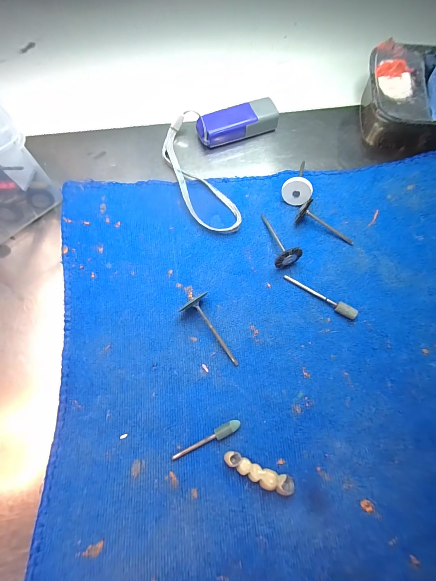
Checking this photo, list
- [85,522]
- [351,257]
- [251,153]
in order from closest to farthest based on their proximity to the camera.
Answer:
[85,522], [351,257], [251,153]

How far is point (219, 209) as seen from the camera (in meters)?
0.194

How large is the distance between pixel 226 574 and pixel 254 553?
0.64 inches

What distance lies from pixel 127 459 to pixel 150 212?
6.08 inches

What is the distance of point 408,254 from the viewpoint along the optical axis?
0.183m

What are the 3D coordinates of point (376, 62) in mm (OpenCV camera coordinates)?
(114, -164, 196)

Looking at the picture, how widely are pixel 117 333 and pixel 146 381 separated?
0.034 metres

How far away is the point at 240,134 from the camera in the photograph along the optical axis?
0.208 meters

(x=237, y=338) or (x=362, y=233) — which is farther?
(x=362, y=233)

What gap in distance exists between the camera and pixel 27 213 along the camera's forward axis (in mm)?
190

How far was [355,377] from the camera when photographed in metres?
0.161

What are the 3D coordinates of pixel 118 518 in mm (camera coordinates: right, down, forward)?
(-51, 116, 139)

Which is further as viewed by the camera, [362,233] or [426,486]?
[362,233]

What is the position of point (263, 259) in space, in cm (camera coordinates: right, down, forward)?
(3.1, -2.1, 18.3)

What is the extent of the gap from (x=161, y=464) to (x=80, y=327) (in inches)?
3.66

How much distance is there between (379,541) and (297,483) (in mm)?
47

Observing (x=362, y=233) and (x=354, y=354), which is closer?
(x=354, y=354)

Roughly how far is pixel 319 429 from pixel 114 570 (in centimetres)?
12.3

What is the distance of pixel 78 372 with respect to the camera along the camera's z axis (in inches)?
6.40

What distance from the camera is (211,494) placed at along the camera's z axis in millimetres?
146

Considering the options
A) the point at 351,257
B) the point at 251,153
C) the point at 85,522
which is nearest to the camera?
the point at 85,522

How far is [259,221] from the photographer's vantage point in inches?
7.54

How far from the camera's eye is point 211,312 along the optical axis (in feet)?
0.569
